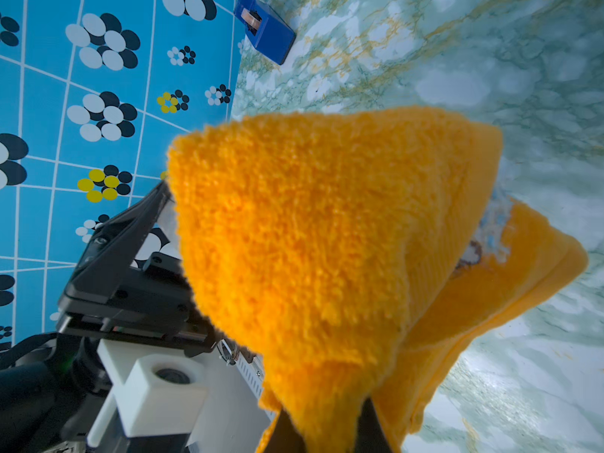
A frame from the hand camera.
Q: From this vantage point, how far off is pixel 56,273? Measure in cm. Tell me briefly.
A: Looking through the camera, pixel 56,273 is about 63.0 cm away.
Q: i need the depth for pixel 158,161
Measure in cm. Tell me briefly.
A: The depth of pixel 158,161 is 67.6 cm.
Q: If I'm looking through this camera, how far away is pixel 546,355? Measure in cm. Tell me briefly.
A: The camera sees pixel 546,355 at a depth of 22.2 cm.
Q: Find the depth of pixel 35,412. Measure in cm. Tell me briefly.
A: The estimated depth of pixel 35,412 from the camera is 17.0 cm.
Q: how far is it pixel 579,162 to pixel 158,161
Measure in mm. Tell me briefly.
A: distance from pixel 579,162 to pixel 158,161 is roughly 779 mm
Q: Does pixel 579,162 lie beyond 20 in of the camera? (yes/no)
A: no
